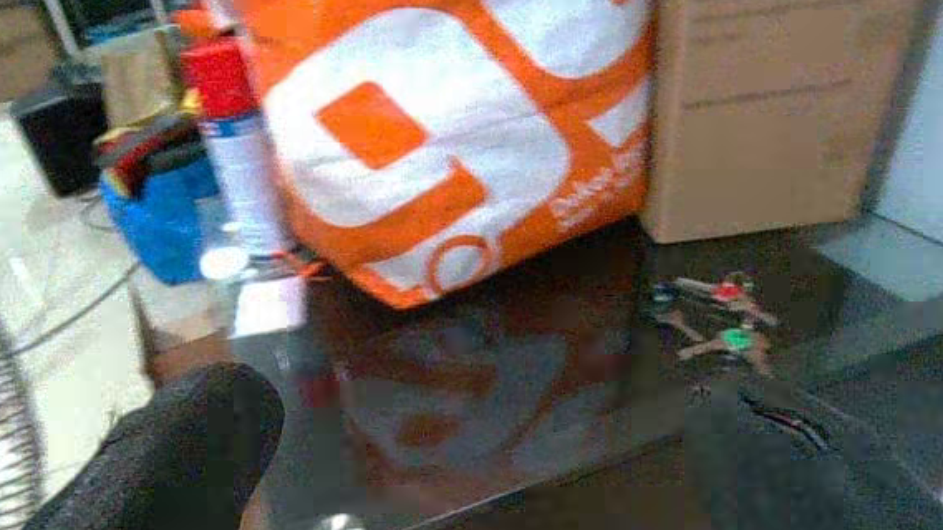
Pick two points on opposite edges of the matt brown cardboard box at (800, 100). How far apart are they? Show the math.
Real size ≈ 18.1 cm
Edges: (656, 91), (889, 106)
Apparent size = √((889 − 656)² + (106 − 91)²) = 233 px
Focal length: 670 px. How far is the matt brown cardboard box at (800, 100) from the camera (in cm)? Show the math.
Distance = focal length × real size ÷ apparent size = 670 × 18.1 ÷ 233 = 52.0 cm
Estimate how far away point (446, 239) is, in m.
0.503
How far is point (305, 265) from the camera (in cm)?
60.1
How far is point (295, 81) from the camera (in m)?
0.444
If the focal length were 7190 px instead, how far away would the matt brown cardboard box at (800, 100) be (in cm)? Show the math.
Distance = focal length × real size ÷ apparent size = 7190 × 18.1 ÷ 233 = 558.5 cm
